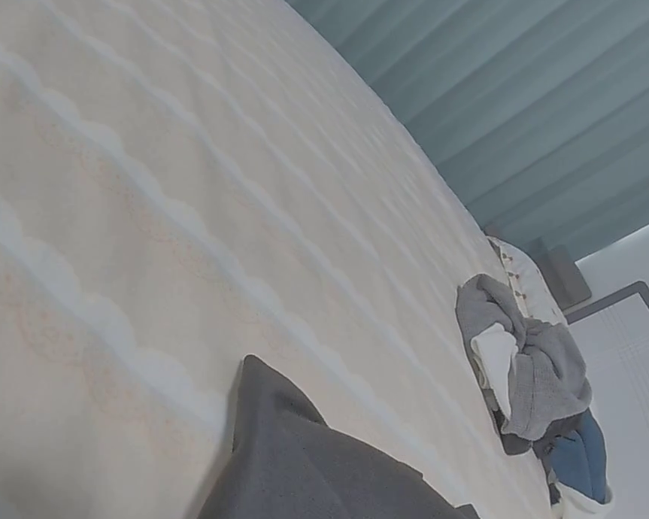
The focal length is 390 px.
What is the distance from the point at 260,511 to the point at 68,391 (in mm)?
74

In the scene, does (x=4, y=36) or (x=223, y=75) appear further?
(x=223, y=75)

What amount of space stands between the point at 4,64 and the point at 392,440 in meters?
0.30

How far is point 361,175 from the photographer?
1.559 feet

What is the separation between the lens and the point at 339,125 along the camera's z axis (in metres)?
0.53

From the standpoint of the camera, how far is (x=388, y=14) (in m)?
1.33

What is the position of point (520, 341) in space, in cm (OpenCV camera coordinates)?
(26.1, 9.6, 50.5)

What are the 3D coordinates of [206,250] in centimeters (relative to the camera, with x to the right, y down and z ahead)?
(-5.6, -0.6, 18.5)

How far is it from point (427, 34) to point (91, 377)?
1.55m

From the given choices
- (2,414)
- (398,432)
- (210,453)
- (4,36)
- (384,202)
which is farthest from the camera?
(384,202)

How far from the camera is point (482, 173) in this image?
1.60 m

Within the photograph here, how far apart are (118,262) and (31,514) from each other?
0.10 m

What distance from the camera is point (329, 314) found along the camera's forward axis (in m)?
0.24

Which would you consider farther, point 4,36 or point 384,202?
point 384,202

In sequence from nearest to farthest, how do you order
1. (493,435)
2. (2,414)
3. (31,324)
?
(2,414) → (31,324) → (493,435)

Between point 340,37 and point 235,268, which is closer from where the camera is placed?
point 235,268

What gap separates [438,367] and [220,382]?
0.859 feet

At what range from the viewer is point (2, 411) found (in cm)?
7.7

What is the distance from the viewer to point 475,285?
56.2cm

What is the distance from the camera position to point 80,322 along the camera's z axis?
11.2 cm

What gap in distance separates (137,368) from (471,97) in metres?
1.59

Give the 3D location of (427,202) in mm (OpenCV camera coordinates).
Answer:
(187, -105, 740)

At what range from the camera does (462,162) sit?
1583 mm
